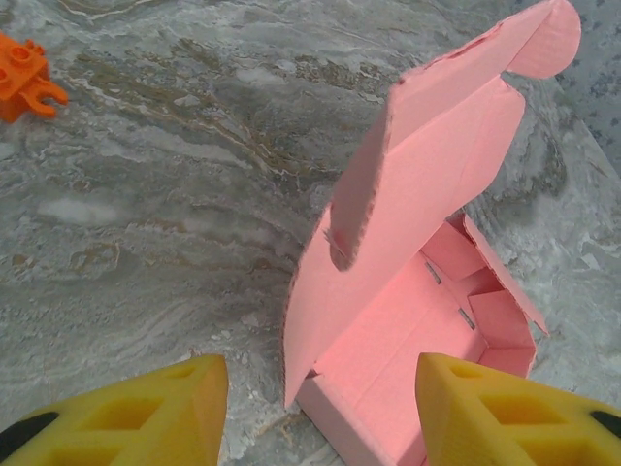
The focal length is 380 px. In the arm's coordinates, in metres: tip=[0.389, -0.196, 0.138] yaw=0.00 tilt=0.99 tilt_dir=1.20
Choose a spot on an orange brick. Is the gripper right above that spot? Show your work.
Orange brick: at (21, 78)
Where the gripper would land: (205, 396)
Gap right in the picture ≈ -0.110 m
Gap up in the picture ≈ 0.135 m
Picture right, in the arm's axes = (cos(yaw), sin(yaw)) = (cos(0.00), sin(0.00)) = (1.000, 0.000)
Picture up, in the arm's axes = (-sin(yaw), cos(yaw)) = (0.000, 1.000)
Move = gap right · picture right + gap up · picture up = -0.110 · (1.000, 0.000) + 0.135 · (0.000, 1.000) = (-0.110, 0.135) m
Goal = tip + move = (0.389, -0.196) + (-0.110, 0.135) = (0.279, -0.061) m
Length of the move = √((-0.110)² + 0.135²) = 0.174 m
Lined up (within 0.02 m)? 0.174 ≥ 0.02, so no
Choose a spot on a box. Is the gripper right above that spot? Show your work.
Box: at (408, 330)
Where the gripper would land: (205, 396)
Gap right in the picture ≈ 0.136 m
Gap up in the picture ≈ 0.046 m
Picture right, in the arm's axes = (cos(yaw), sin(yaw)) = (cos(0.00), sin(0.00)) = (1.000, 0.000)
Picture up, in the arm's axes = (-sin(yaw), cos(yaw)) = (0.000, 1.000)
Move = gap right · picture right + gap up · picture up = 0.136 · (1.000, 0.000) + 0.046 · (0.000, 1.000) = (0.136, 0.046) m
Goal = tip + move = (0.389, -0.196) + (0.136, 0.046) = (0.525, -0.150) m
Length of the move = √(0.136² + 0.046²) = 0.144 m
Lined up (within 0.02 m)? 0.144 ≥ 0.02, so no
